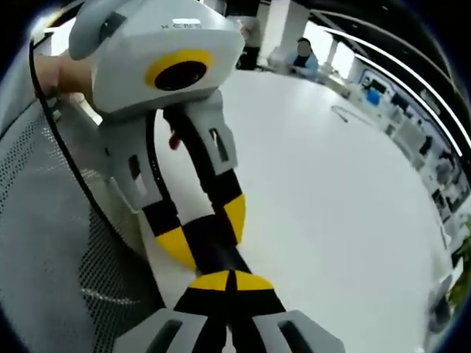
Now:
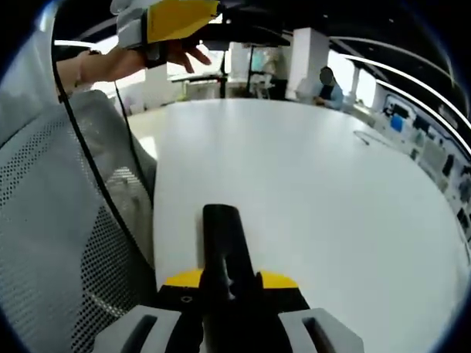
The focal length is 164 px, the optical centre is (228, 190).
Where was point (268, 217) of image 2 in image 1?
[256, 211]
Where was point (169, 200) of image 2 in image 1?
hidden
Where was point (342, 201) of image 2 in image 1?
[324, 188]
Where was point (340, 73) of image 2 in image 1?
[317, 44]
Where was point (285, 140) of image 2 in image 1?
[264, 119]
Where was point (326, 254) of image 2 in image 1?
[312, 244]
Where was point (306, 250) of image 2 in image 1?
[294, 242]
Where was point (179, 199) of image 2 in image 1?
hidden
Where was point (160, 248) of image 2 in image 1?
[157, 259]
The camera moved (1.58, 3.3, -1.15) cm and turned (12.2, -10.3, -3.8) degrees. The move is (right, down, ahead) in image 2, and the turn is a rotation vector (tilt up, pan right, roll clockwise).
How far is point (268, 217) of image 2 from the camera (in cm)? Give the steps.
Match in image 1: (256, 211)
Lens distortion: small
Corrected for the turn = (256, 211) rotated by (-12.2, 10.3, 3.8) degrees = (287, 253)
Parallax in y = 253 − 217 = 36 px
Pixels from centre = 253 − 190 = 63 px
Depth = (focal length × move down − pixels from centre × move ahead) ÷ parallax = (164 × 3.3 − 63 × (-1.15)) ÷ 36 = (541.2 − (-72.45)) ÷ 36 = 613.65 ÷ 36 = 17.0 cm
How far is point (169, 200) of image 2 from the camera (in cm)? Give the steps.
Match in image 1: hidden, so can't triangulate
Estimated depth ≈ 18.3 cm
